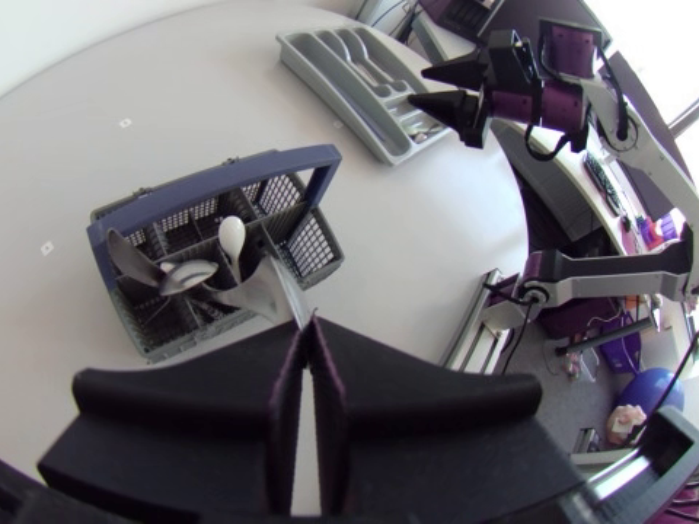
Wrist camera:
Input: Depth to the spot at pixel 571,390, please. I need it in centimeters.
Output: 173.0 cm
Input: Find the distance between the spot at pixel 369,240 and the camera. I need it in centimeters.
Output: 51.1 cm
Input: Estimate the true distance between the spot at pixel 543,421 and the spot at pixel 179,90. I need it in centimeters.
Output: 219.1 cm
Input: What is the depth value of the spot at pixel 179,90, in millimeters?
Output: 460 mm
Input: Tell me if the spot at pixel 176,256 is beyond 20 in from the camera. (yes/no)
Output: No
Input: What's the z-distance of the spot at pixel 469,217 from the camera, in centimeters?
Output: 64.2 cm
